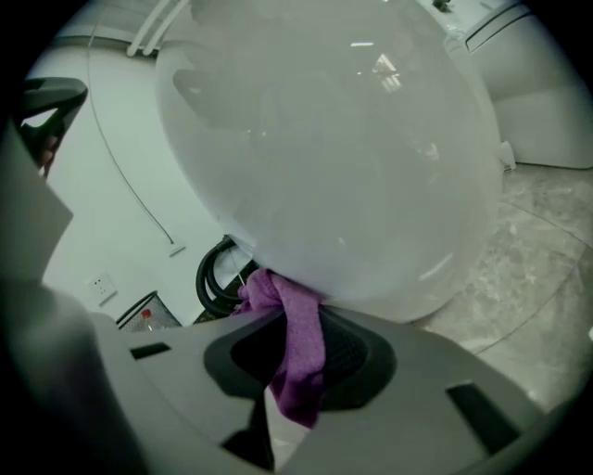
In camera coordinates, the surface at (x=220, y=292) has a depth of 509 mm.
Seen from the camera, the surface at (x=234, y=299) lies at a depth of 502 mm.
The camera sees the surface at (x=202, y=266) at a depth of 517 mm.
From the camera's viewpoint, the closer of the surface at (x=209, y=308) and the surface at (x=188, y=266) is the surface at (x=209, y=308).
Measured in 3D, the distance from the surface at (x=179, y=214) to the surface at (x=209, y=308) is 468 mm.
The distance of the surface at (x=195, y=290) from the surface at (x=220, y=292) is about 121 mm.
